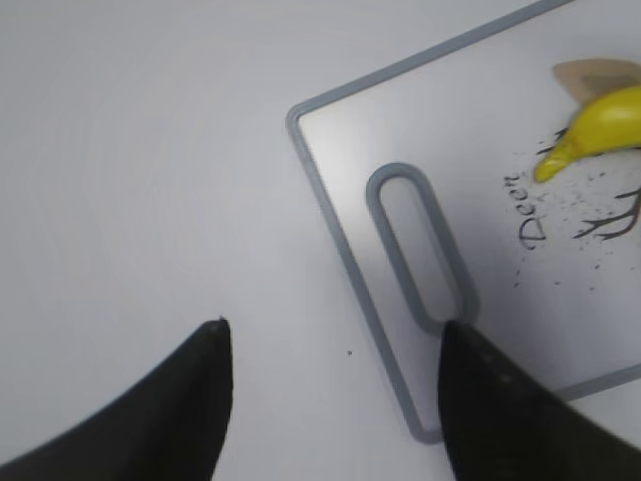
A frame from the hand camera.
Query: How far would I have to move to get from the point at (134,89) to the point at (579,476) in a straight line, in meters? Digits only.
Result: 0.332
Query: How far would I have to move to get from the point at (121,419) to the point at (45,375) in a straight line, in meters? Digits only.
Result: 0.322
Query: How far would I have to move to get from the point at (67,147) to the point at (96,471) in a straight line, in meters? Digits only.
Result: 0.321
Query: Is the point at (67,147) more remote from the camera than the point at (579,476)?
Result: yes
